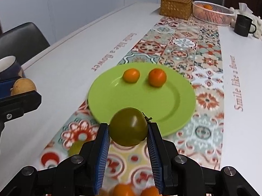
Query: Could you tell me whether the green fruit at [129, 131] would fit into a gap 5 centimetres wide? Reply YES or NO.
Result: YES
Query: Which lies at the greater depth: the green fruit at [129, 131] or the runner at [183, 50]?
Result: the runner
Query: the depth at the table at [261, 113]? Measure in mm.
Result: 299 millimetres
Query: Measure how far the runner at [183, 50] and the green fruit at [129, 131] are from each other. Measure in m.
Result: 0.468 metres
